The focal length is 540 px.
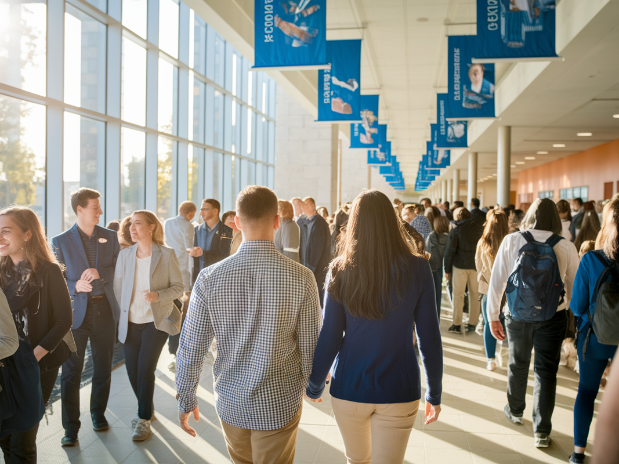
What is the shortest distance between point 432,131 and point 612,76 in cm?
955

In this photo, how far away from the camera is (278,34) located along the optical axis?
7.56 meters

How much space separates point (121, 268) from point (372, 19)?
9234 mm

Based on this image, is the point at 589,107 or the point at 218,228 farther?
the point at 589,107

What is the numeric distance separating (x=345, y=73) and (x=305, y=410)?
7895 mm

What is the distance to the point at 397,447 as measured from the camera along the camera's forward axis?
2489mm

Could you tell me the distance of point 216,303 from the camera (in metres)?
2.42

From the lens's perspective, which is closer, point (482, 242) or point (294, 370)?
point (294, 370)

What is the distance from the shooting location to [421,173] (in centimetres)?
3987

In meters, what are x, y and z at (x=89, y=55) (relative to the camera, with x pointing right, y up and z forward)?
(-3.63, 2.91, 8.86)

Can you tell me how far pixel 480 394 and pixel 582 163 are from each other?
2071 cm

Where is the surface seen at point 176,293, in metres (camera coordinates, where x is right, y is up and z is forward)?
(-1.08, -0.50, 4.40)

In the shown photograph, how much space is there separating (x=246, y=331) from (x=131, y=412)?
3056mm

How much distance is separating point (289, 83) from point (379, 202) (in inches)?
531

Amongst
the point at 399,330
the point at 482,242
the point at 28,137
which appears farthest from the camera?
the point at 28,137

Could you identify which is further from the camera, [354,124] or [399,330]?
[354,124]

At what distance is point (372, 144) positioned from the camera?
16.6m

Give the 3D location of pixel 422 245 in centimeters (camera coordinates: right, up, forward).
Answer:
(126, -15, 601)

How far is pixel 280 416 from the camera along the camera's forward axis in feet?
8.09

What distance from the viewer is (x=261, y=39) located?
24.9 feet

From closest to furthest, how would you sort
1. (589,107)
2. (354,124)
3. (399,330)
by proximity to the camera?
(399,330), (589,107), (354,124)

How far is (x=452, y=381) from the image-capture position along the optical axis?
5927 millimetres

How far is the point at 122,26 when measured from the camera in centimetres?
948
